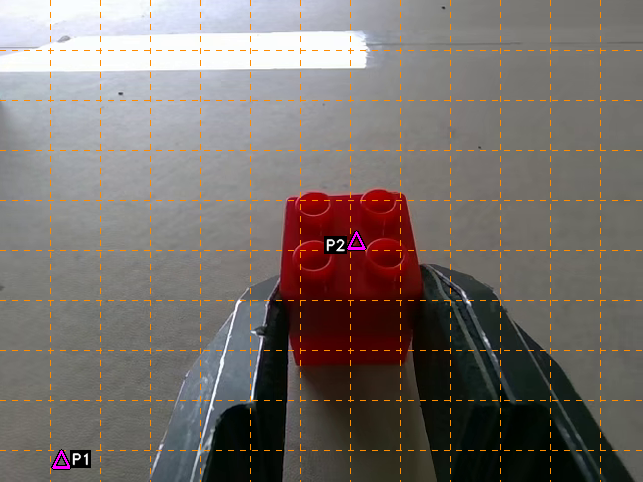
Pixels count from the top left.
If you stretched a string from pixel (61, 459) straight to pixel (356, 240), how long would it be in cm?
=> ~8.4cm
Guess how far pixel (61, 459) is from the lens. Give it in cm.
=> Looks like 9.1cm.
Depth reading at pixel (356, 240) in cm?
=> Around 9.0cm.
